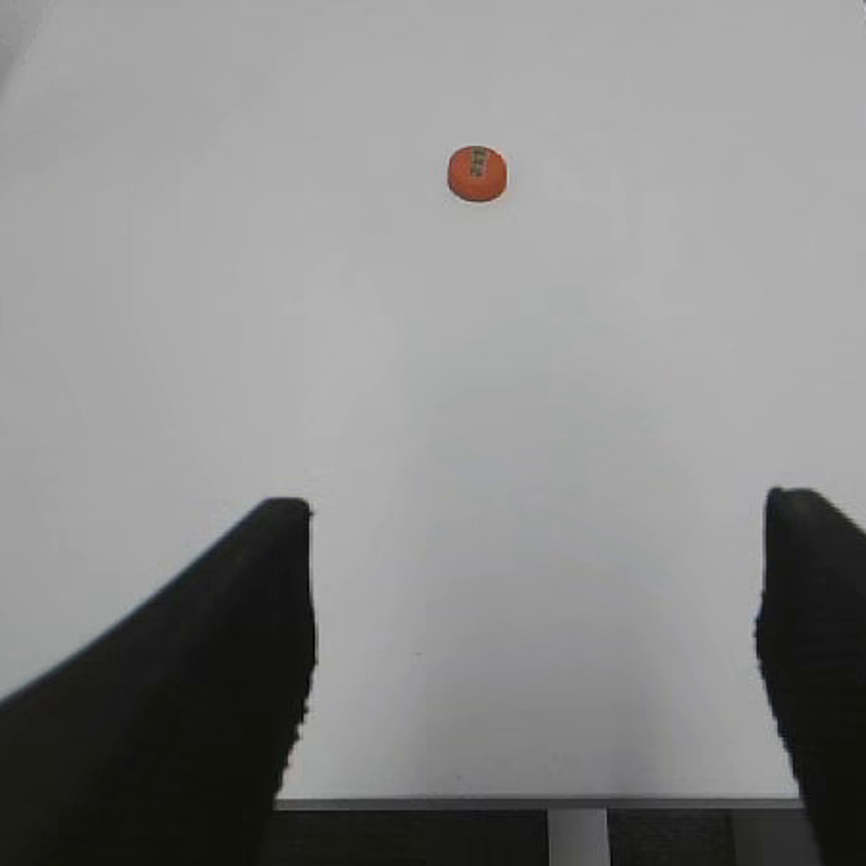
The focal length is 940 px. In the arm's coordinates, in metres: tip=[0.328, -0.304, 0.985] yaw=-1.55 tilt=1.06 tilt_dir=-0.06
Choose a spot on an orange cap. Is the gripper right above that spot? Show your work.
Orange cap: at (479, 168)
Spot straight below the gripper: (435, 854)
Error right in the picture ≈ 0.003 m
Error up in the picture ≈ 0.294 m
Picture right, in the arm's axes = (cos(yaw), sin(yaw)) = (cos(-1.55), sin(-1.55)) = (0.021, -1.000)
Picture up, in the arm's axes = (-sin(yaw), cos(yaw)) = (1.000, 0.021)
Move = error right × picture right + error up × picture up = 0.003 × (0.021, -1.000) + 0.294 × (1.000, 0.021) = (0.294, 0.003) m
New position = tip + move = (0.328, -0.304) + (0.294, 0.003) = (0.622, -0.301) m
Length of the move = √(0.294² + 0.003²) = 0.294 m
Lined up (within 0.02 m)? 0.294 ≥ 0.02, so no
